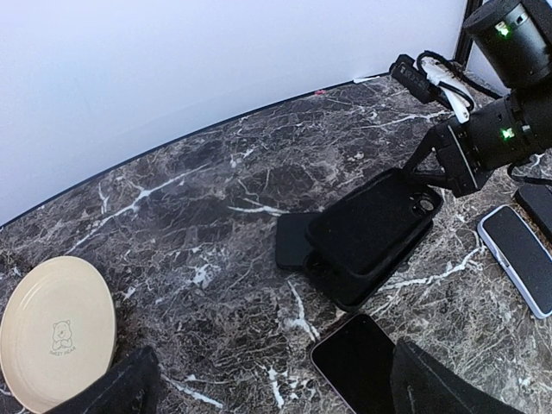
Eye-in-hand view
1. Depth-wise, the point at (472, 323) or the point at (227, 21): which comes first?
point at (472, 323)
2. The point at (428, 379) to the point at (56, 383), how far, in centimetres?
36.5
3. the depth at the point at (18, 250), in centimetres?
35.7
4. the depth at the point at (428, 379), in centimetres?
6.6
